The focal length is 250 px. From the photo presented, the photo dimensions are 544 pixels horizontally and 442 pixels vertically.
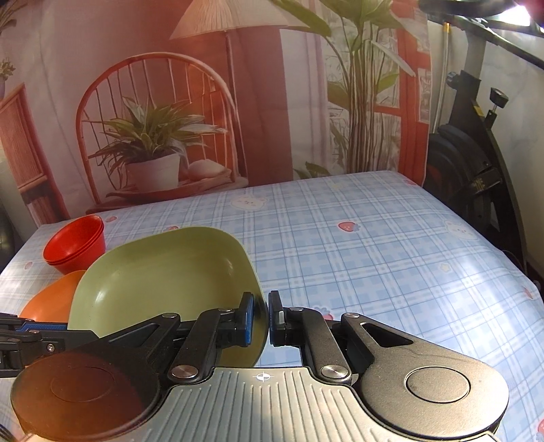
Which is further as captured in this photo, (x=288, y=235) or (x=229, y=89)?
(x=229, y=89)

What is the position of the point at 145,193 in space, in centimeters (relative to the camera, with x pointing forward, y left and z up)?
(59.4, 29.1, 10.9)

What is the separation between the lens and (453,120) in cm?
52.0

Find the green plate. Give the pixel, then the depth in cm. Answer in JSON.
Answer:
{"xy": [162, 282], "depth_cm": 17.9}

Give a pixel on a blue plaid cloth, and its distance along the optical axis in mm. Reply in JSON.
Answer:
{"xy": [374, 258], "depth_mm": 287}

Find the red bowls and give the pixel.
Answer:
[77, 242]

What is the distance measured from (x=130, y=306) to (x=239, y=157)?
479mm

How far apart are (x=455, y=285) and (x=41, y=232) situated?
33.39 inches

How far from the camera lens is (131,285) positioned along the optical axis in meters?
0.177

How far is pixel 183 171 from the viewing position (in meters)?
0.575

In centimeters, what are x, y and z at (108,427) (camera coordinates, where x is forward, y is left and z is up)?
(3.2, 3.0, -3.7)

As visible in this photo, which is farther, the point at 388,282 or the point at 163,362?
the point at 388,282

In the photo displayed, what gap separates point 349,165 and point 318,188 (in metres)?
0.209

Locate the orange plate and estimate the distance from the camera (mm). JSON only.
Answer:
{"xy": [51, 299], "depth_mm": 258}

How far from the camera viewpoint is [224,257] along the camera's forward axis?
0.594 feet

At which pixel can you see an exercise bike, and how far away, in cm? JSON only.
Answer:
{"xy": [472, 163], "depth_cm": 47.7}

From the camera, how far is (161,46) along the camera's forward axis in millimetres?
389

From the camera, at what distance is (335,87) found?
478mm

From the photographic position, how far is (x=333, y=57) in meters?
0.435

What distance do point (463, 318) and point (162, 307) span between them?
286 millimetres

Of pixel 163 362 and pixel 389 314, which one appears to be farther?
pixel 389 314

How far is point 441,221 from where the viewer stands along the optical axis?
1.065 ft
